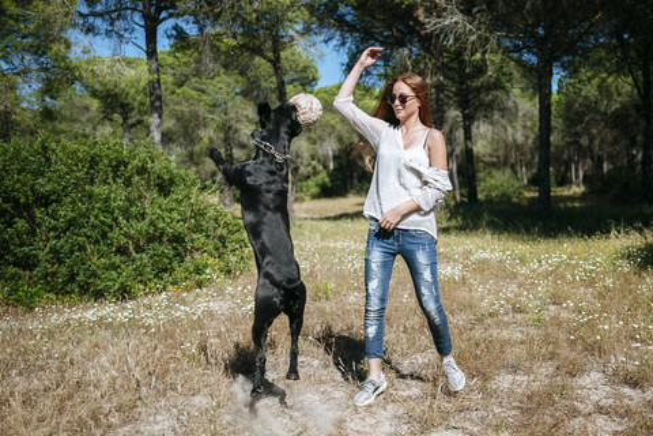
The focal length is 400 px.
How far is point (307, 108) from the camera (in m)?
3.166
